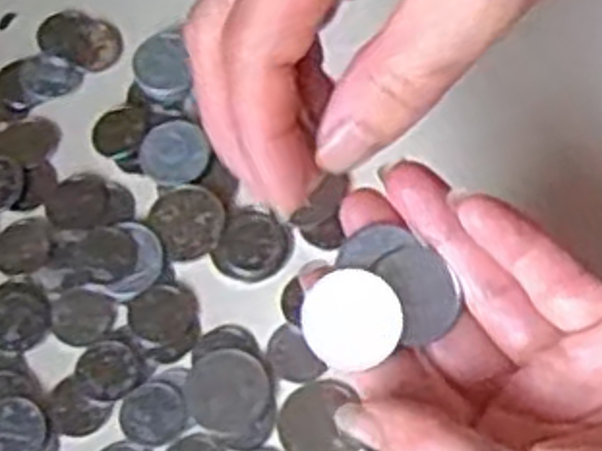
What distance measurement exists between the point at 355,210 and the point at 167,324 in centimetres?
7.9

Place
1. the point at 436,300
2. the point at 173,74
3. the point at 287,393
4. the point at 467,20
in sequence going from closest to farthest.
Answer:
the point at 467,20
the point at 436,300
the point at 287,393
the point at 173,74

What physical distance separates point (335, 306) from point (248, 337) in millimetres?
63

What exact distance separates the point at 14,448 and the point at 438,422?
0.440 feet

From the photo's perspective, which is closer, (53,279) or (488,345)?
(488,345)

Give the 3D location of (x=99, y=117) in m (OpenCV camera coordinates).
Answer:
(-0.065, -0.035, 0.366)

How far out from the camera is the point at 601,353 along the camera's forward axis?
0.875 ft

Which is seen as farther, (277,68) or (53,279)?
(53,279)

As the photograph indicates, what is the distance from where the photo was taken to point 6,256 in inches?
13.64

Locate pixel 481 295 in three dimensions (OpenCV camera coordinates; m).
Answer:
(0.045, 0.017, 0.280)

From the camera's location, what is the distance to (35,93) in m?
0.37

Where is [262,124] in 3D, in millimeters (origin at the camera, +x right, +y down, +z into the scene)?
(-9, -23, 254)

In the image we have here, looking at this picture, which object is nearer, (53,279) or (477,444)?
(477,444)

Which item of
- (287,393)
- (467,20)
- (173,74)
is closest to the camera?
(467,20)

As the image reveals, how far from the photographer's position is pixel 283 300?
33.4 cm

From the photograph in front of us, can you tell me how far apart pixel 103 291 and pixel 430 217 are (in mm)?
110

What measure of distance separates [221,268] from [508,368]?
0.10m

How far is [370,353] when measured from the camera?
0.900 ft

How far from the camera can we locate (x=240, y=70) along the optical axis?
0.817ft

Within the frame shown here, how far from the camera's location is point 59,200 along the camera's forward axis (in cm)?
35.4

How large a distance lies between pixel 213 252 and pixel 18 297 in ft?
0.20

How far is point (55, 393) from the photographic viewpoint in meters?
0.33

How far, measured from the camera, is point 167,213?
34.7 cm
